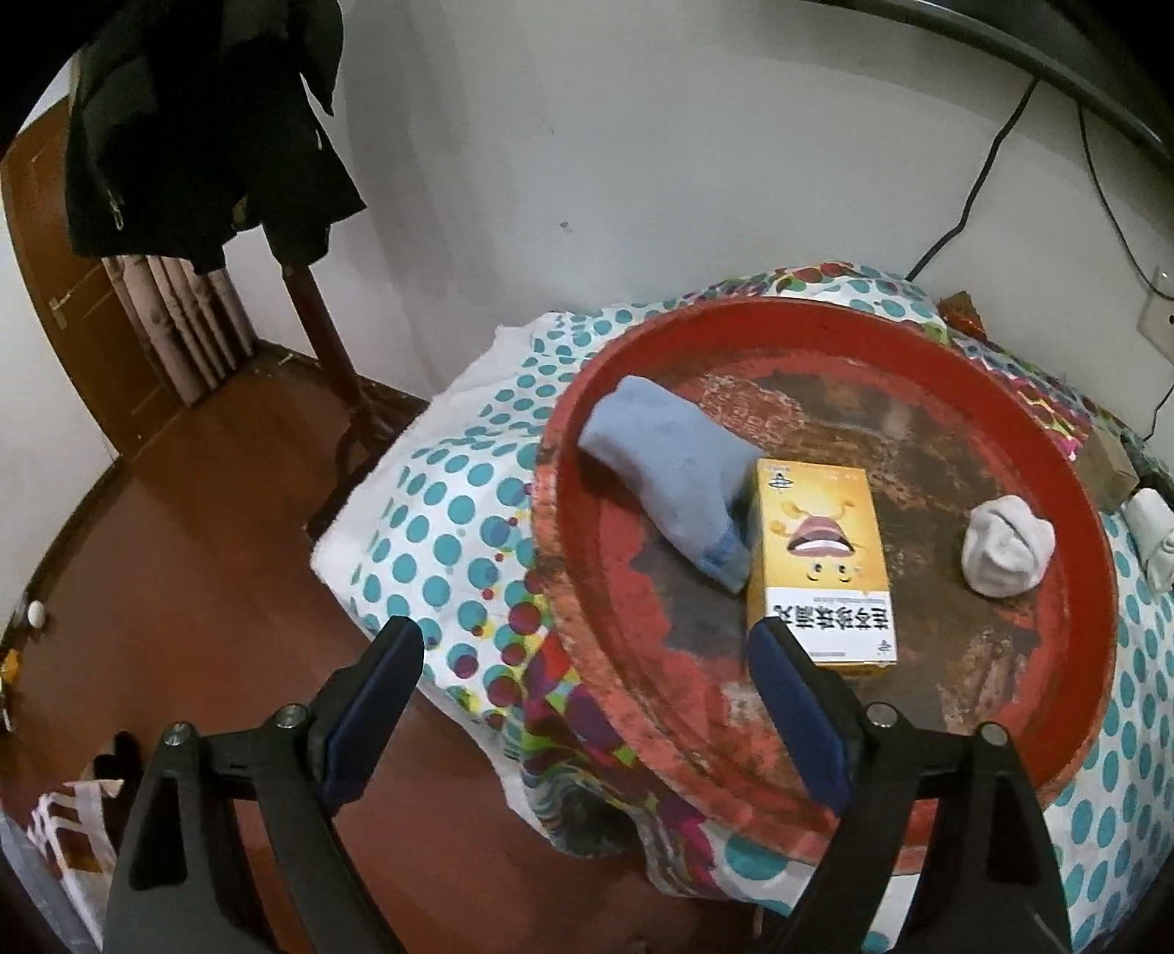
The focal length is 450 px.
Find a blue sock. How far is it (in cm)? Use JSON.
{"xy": [663, 459], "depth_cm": 17.7}
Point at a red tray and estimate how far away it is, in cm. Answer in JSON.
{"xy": [843, 323], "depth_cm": 27.1}
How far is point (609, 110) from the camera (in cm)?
39.0
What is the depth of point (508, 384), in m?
0.544
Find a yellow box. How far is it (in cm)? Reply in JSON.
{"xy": [817, 561], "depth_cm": 14.7}
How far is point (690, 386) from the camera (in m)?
0.269
